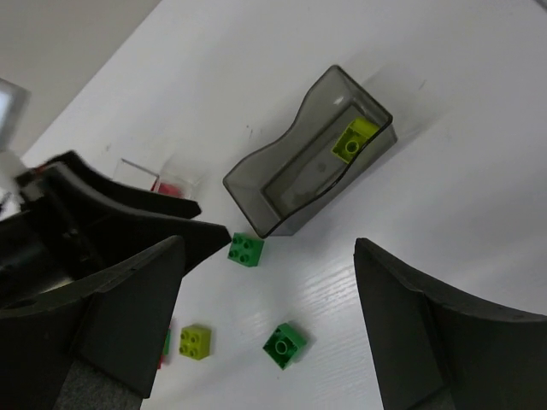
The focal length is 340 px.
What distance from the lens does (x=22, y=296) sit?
0.211 metres

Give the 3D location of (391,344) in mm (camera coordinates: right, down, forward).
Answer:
(33, 42, 99)

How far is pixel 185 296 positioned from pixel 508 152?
1.283ft

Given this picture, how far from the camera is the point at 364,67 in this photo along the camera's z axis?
36.0 cm

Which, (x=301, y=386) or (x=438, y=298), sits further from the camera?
(x=301, y=386)

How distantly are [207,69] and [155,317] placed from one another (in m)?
0.416

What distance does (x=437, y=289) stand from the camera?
0.286ft

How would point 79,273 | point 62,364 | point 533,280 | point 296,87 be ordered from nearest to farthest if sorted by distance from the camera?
1. point 62,364
2. point 79,273
3. point 533,280
4. point 296,87

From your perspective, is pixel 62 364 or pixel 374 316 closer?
pixel 62 364

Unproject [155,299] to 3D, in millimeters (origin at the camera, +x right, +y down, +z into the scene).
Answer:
(-44, 34, 117)

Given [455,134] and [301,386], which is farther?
[301,386]

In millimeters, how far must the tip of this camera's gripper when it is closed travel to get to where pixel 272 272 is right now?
240

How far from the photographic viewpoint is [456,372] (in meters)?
0.062

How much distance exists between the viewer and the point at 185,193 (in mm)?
454

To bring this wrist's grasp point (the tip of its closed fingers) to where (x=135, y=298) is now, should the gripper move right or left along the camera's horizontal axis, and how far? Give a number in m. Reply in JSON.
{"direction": "left", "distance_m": 0.038}

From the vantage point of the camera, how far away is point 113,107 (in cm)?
54.7

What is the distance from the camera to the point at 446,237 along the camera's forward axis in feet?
1.000

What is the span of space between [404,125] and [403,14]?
0.392 feet

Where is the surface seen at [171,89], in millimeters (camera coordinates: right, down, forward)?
(-161, -166, 490)

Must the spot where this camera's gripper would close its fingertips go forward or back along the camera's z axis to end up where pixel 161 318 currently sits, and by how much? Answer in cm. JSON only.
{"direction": "back", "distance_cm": 2.6}

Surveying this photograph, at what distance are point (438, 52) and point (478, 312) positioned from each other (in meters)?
0.330

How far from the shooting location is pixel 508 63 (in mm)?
298

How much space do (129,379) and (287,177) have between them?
0.304 meters

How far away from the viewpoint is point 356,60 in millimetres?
364

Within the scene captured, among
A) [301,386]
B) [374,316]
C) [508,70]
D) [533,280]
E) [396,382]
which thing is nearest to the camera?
[396,382]

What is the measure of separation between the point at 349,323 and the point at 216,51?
0.384 meters

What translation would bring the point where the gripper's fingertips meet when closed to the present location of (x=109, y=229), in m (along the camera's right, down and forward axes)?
(-0.099, -0.003, 0.054)
